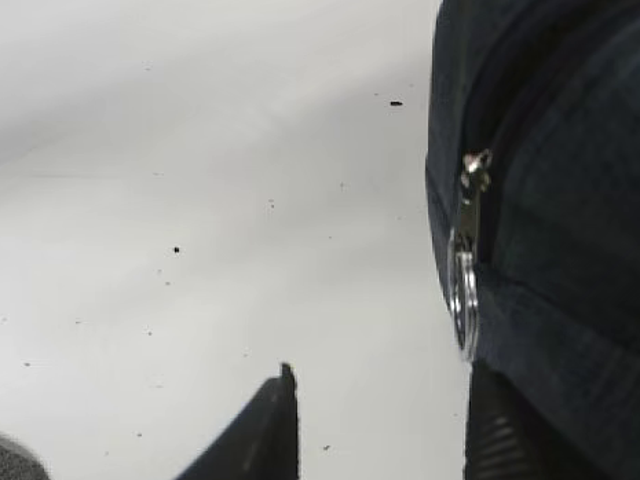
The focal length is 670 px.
**If the image were mistakenly rotated 180 degrees, which side of centre would the bag located at (x=626, y=172) land on, right or left?**
left

**If the camera rolled a half turn around its lens axis, which side of the image would the zipper slider located at (x=476, y=164) be on, left or right?**
left

